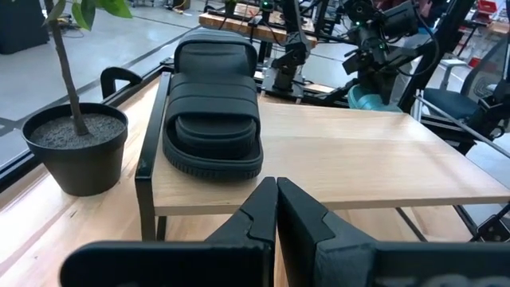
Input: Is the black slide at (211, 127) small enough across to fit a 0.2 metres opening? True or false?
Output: True.
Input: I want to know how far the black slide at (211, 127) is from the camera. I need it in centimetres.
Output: Roughly 22.4 centimetres.
